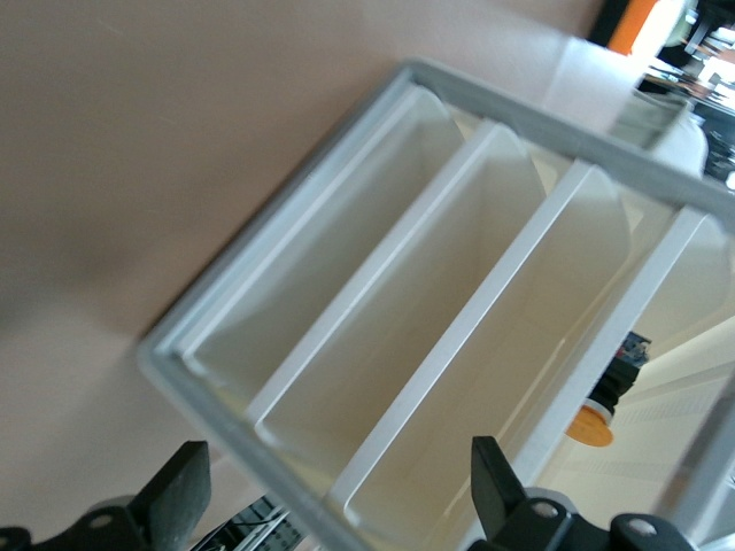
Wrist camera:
<question>I'd like the distance from the camera to point column 504, row 484. [mm] Return JSON.</question>
<answer>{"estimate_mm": 118}</answer>
<question>Which is further off, point column 278, row 326 or point column 187, row 495? Return JSON.</question>
<answer>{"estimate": "point column 278, row 326"}</answer>
<question>Find the distance between point column 130, row 101 and the camera. [mm] Return JSON.</question>
<answer>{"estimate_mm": 194}</answer>
<question>How far back from the lens is point column 149, row 124? [mm] Return JSON.</question>
<answer>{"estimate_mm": 207}</answer>
<question>How far is point column 278, row 326 away from point column 94, row 178? [mm] Return JSON.</question>
<answer>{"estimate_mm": 158}</answer>
<question>Give the depth of point column 539, row 79 relative to the camera. [mm] Return JSON.</question>
<answer>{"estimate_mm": 548}</answer>
<question>depth from camera for point column 94, row 178
[mm] Return JSON.</question>
<answer>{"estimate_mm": 201}</answer>
